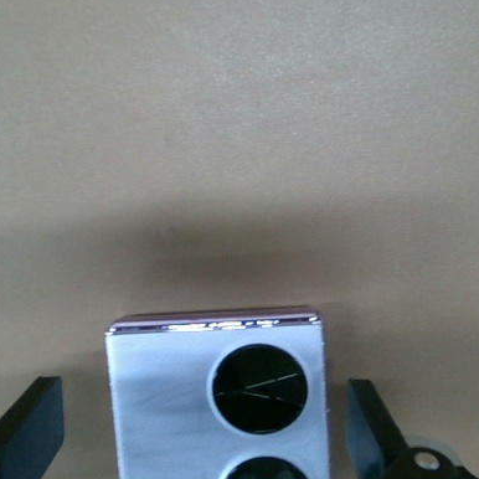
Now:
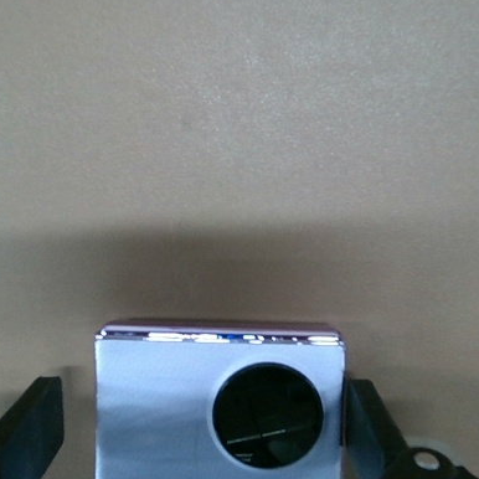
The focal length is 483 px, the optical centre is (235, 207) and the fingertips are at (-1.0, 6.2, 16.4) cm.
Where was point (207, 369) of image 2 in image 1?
[204, 354]
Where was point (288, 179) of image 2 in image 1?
[263, 181]
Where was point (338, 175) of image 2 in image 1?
[308, 174]
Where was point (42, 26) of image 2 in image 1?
[33, 64]
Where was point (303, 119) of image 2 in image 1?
[271, 127]
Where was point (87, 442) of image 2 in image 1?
[106, 415]
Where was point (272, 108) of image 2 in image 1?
[243, 120]
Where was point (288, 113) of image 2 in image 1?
[258, 123]
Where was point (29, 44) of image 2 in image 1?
[22, 81]
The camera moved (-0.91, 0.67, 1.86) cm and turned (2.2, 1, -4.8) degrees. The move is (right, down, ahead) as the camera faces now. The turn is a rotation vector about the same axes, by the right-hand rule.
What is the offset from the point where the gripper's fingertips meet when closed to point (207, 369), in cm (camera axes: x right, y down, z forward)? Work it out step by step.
Same point in image 1: (204, 354)
Lens distortion: small
Corrected for the turn = (204, 354) rotated by (-2.2, -1, 4.8) degrees = (182, 371)
Disparity in x = 182 - 207 = -25 px
Pixels from centre = 182 - 235 = -53 px
Depth = (focal length * move right - pixels from centre * move ahead) / disparity = (483 * (-0.91) - (-53) * 1.86) / (-25) = (-439.53 - (-98.58)) / (-25) = -340.95 / (-25) = 13.6 cm
Right of the camera = (x - centre x) * depth / focal length = (207 - 235) * 13.6 / 483 = -0.8 cm
Down from the camera = (y - centre y) * depth / focal length = (369 - 207) * 13.6 / 483 = 4.6 cm
Offset = (right, down, depth) - fingertips = (-0.8, 4.6, 13.6) - (-1.0, 6.2, 16.4) = (0.2, -1.6, -2.8) cm
Is that point where the fingertips would close? no
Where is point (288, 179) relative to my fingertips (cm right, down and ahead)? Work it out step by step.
Same point in image 1: (263, 181)
Lens distortion: small
Corrected for the turn = (263, 181) rotated by (-2.2, -1, 4.8) degrees = (256, 202)
Disparity in x = 256 - 288 = -32 px
Pixels from centre = 256 - 235 = 21 px
Depth = (focal length * move right - pixels from centre * move ahead) / disparity = (483 * (-0.91) - 21 * 1.86) / (-32) = (-439.53 - 39.06) / (-32) = -478.59 / (-32) = 15.0 cm
Right of the camera = (x - centre x) * depth / focal length = (288 - 235) * 15.0 / 483 = 1.6 cm
Down from the camera = (y - centre y) * depth / focal length = (179 - 207) * 15.0 / 483 = -0.9 cm
Offset = (right, down, depth) - fingertips = (1.6, -0.9, 15.0) - (-1.0, 6.2, 16.4) = (2.6, -7.1, -1.4) cm
Is that point where the fingertips would close? no
